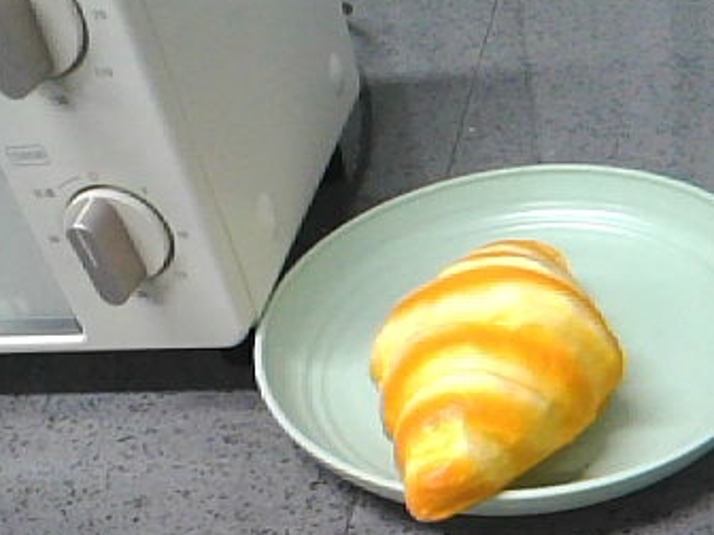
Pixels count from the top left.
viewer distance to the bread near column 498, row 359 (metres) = 0.313
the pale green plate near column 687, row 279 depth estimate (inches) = 16.2
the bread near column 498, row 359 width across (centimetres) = 7.7
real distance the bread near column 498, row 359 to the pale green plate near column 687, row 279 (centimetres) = 12.9
